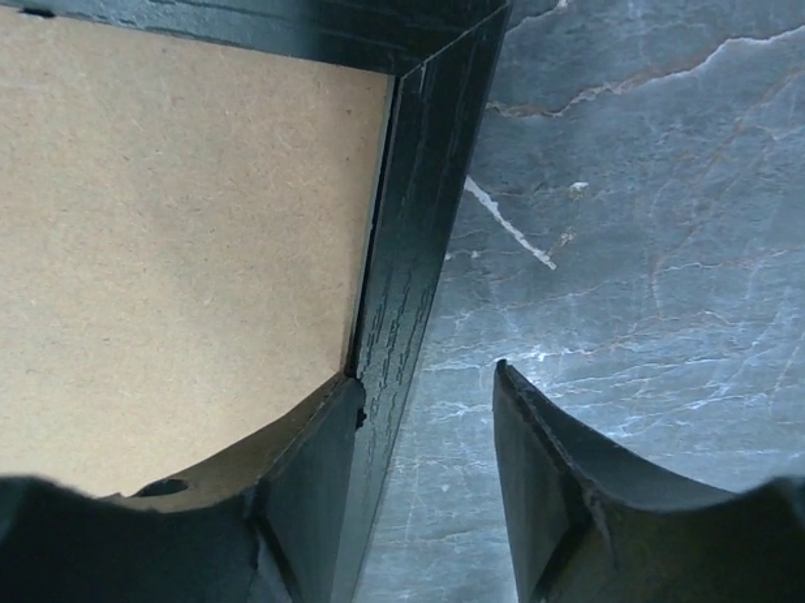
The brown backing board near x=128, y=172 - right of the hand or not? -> no
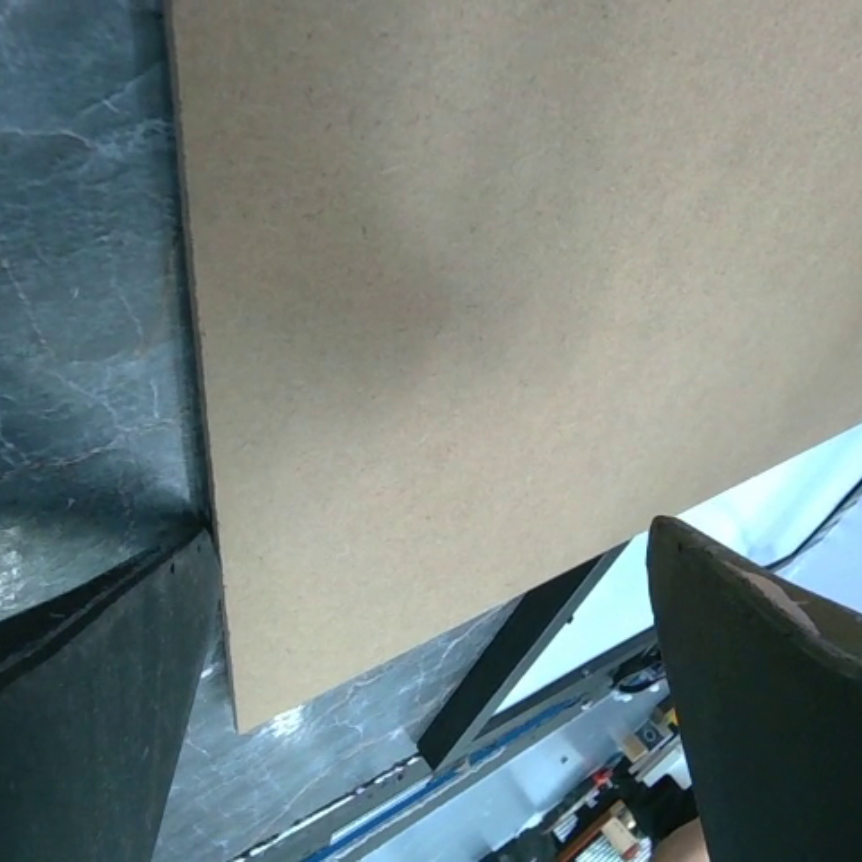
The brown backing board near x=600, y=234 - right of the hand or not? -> yes
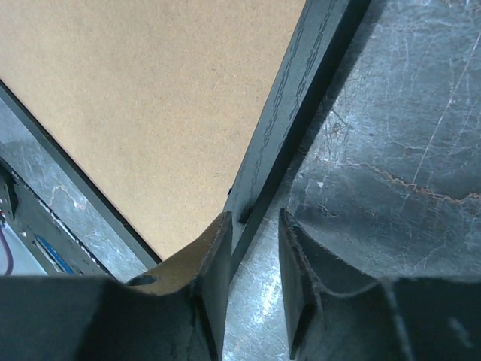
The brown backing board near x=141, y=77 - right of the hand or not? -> no
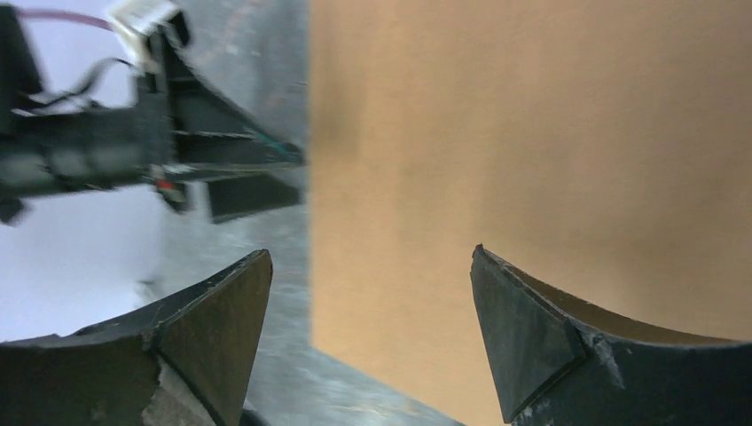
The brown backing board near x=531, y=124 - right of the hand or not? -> yes
